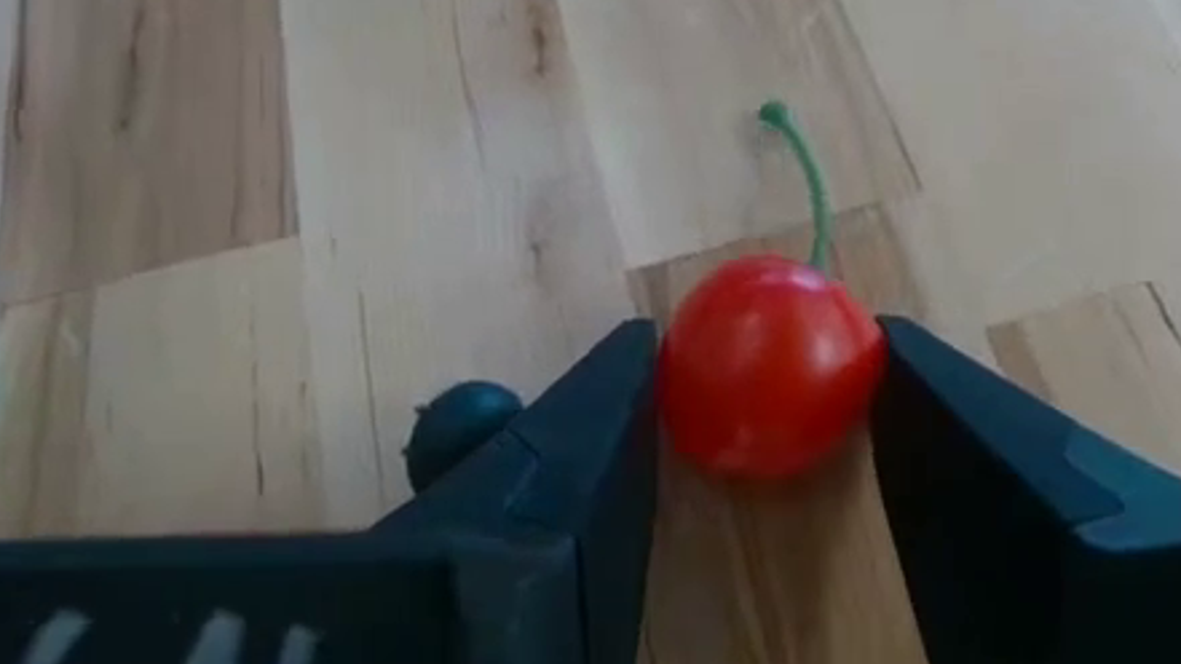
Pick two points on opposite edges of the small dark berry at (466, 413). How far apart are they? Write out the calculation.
Real span ≈ 1.4 cm
Endpoints: (405, 463), (501, 386)
Apparent span = √((501 − 405)² + (463 − 386)²) = 123 px
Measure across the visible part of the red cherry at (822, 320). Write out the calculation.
Real span ≈ 2.1 cm
Endpoints: (710, 274), (886, 347)
Apparent span = √((886 − 710)² + (347 − 274)²) = 191 px
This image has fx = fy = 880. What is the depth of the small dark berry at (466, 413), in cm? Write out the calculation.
Depth = focal length × real span / apparent span = 880 × 1.4 / 123 = 10.0 cm
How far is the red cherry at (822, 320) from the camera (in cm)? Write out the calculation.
Depth = focal length × real span / apparent span = 880 × 2.1 / 191 = 9.7 cm
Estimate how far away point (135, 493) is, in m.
0.110
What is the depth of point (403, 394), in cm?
11.5
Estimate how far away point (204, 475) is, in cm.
11.1
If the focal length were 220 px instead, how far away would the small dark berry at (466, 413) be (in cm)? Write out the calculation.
Depth = focal length × real span / apparent span = 220 × 1.4 / 123 = 2.5 cm
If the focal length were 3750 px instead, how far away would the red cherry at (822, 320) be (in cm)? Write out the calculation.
Depth = focal length × real span / apparent span = 3750 × 2.1 / 191 = 41.2 cm
